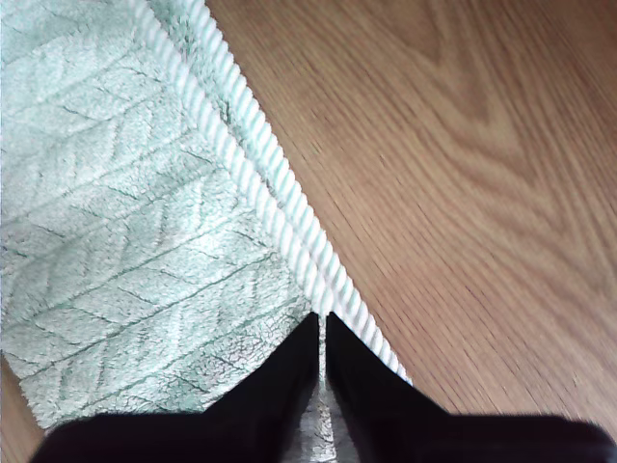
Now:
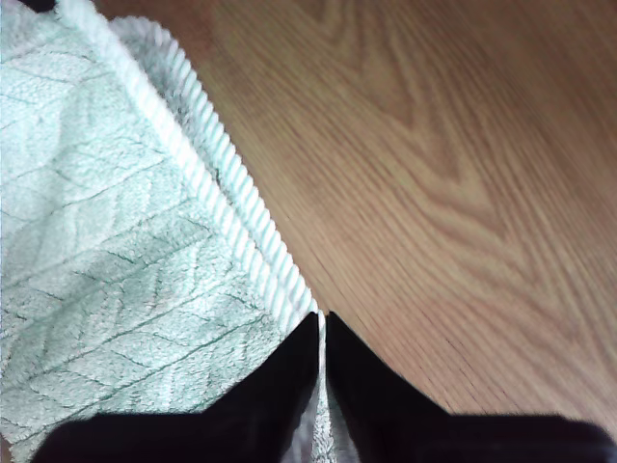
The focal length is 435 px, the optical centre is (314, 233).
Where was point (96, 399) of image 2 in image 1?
[104, 336]
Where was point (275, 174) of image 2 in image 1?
[290, 111]
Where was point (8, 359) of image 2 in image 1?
[10, 296]
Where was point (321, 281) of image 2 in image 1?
[337, 226]
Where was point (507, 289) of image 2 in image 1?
[533, 238]
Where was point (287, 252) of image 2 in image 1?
[302, 192]
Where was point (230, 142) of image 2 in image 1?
[241, 74]
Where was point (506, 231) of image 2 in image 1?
[536, 178]
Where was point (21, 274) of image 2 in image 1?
[20, 210]
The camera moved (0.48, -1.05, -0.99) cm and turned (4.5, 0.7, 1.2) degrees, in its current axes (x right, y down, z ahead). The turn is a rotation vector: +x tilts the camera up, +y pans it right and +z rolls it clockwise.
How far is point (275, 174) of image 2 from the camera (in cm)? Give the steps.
In image 1: (290, 111)
Lens distortion: small
With the camera's turn undone = (290, 111) rotated by (-4.5, -0.7, -1.2) degrees = (283, 148)
Parallax in y = 148 - 174 = -26 px
Pixels from centre = 148 - 233 = -85 px
Depth = (focal length × move down - pixels from centre × move ahead) / parallax = (435 × (-1.05) - (-85) × (-0.99)) / (-26) = (-456.75 - 84.15) / (-26) = -540.9 / (-26) = 20.8 cm
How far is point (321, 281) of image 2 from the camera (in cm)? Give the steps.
In image 1: (337, 226)
Lens distortion: small
With the camera's turn undone = (337, 226) rotated by (-4.5, -0.7, -1.2) degrees = (332, 260)
Parallax in y = 260 - 281 = -21 px
Pixels from centre = 260 - 233 = 27 px
Depth = (focal length × move down - pixels from centre × move ahead) / parallax = (435 × (-1.05) - 27 × (-0.99)) / (-21) = (-456.75 - (-26.73)) / (-21) = -430.02 / (-21) = 20.5 cm
